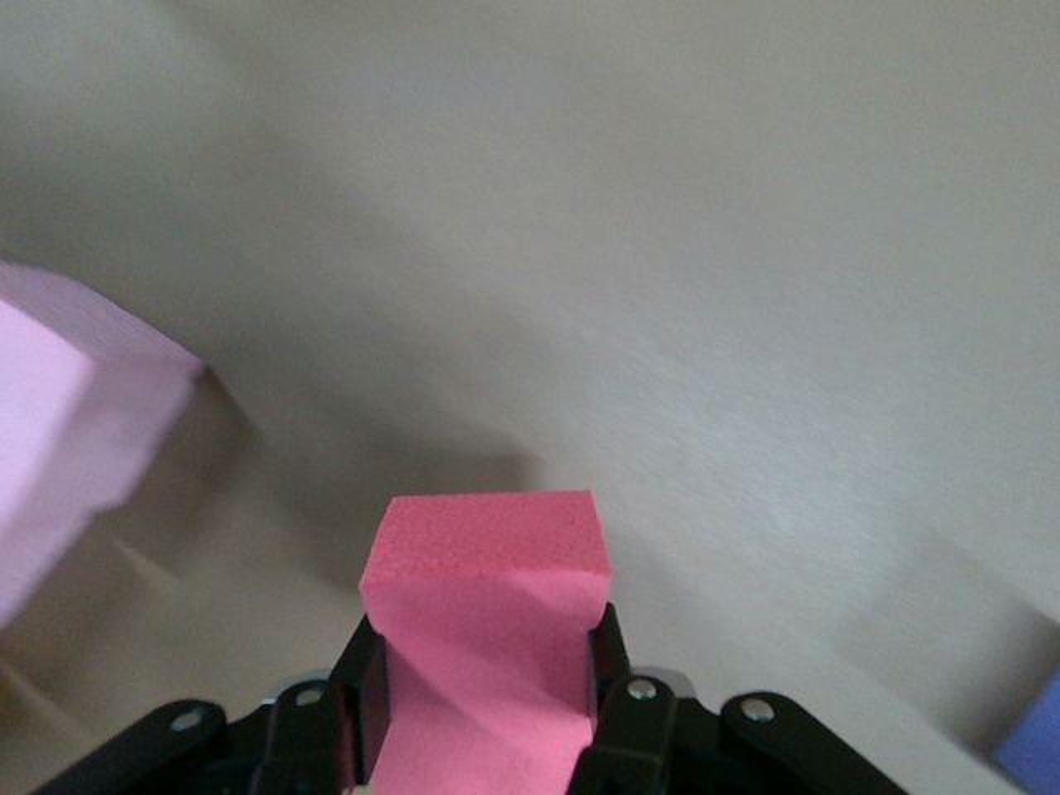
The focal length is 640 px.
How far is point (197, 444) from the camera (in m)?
0.24
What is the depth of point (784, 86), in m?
0.24
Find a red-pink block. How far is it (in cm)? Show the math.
Location: (484, 587)
Edge pixels: (386, 643), (587, 643)
Size in pixels = 587 - 386 = 201 px
Real size ≈ 4.3 cm
Distance = focal length · real size / size in pixels = 640 · 4.3 / 201 = 13.7 cm
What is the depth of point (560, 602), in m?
0.14
